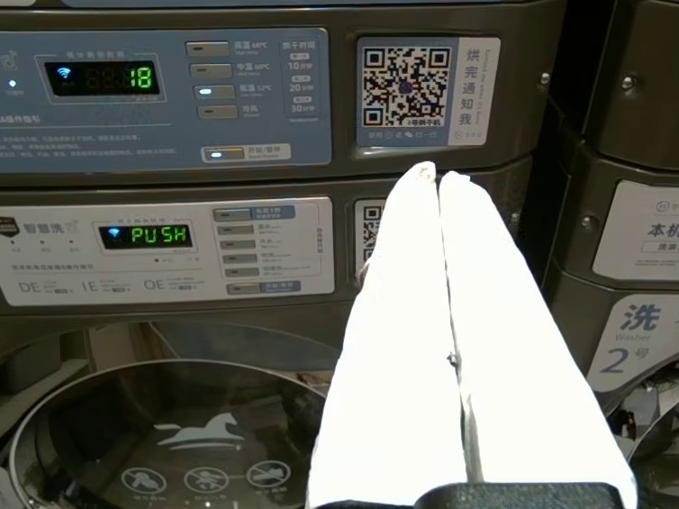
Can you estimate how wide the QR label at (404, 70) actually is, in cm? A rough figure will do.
Around 6 centimetres, I'd say.
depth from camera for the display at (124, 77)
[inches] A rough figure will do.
Close to 15 inches.
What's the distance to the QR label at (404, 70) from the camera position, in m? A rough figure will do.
Close to 0.41 metres.
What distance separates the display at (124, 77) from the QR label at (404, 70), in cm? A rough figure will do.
That's roughly 18 centimetres.
